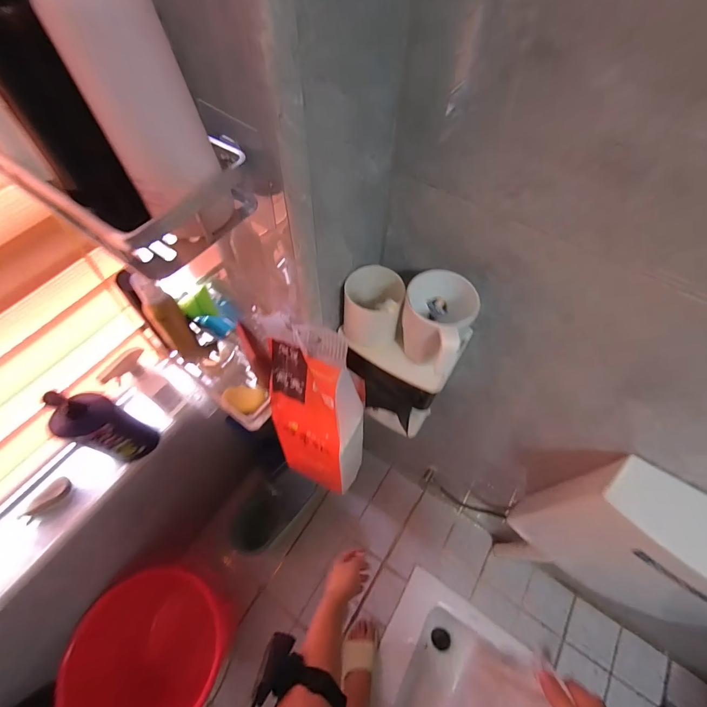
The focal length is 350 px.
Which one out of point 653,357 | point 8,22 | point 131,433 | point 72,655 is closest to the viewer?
point 8,22

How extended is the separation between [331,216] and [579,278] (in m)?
0.292

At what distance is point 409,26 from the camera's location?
0.314m

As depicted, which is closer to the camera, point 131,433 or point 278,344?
point 278,344

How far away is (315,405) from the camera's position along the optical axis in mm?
577

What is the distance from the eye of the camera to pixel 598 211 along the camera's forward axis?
34.5 cm

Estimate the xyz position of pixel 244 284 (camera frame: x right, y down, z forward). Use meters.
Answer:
(-0.224, -0.142, 0.724)

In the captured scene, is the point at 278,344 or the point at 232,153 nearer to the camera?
the point at 232,153

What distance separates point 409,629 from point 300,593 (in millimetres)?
385

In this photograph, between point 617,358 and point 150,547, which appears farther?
point 150,547

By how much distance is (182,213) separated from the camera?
29.4 centimetres

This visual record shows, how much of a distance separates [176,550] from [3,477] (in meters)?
0.600

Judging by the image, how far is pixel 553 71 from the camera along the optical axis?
289mm

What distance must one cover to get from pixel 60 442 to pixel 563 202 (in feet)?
2.972

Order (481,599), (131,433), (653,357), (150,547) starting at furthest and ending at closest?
1. (481,599)
2. (150,547)
3. (131,433)
4. (653,357)

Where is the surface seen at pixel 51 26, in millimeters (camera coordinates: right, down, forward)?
(-169, -183, 197)

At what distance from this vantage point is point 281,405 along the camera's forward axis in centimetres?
61.7

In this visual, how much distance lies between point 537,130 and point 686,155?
0.116 m

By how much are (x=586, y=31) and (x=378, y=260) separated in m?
0.335

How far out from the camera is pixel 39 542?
2.281ft

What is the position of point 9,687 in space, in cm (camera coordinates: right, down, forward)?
(-79.3, 77.1, 81.2)

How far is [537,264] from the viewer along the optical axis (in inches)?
16.62

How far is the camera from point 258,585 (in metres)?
1.167
